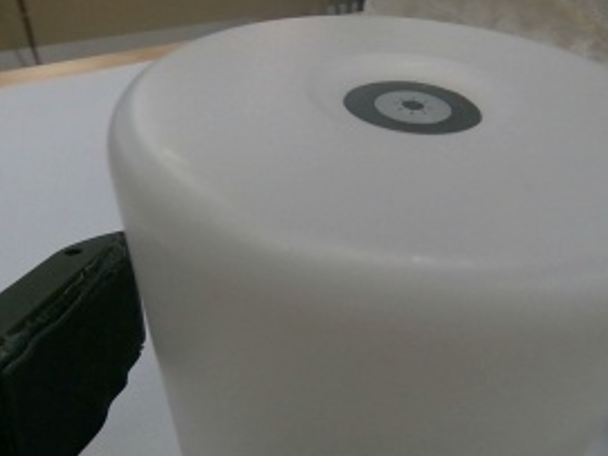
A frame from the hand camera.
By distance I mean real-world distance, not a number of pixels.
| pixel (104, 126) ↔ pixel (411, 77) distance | 11.5 inches |
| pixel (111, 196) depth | 10.2 inches |
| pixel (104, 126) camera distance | 12.6 inches |
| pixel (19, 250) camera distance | 8.9 inches |
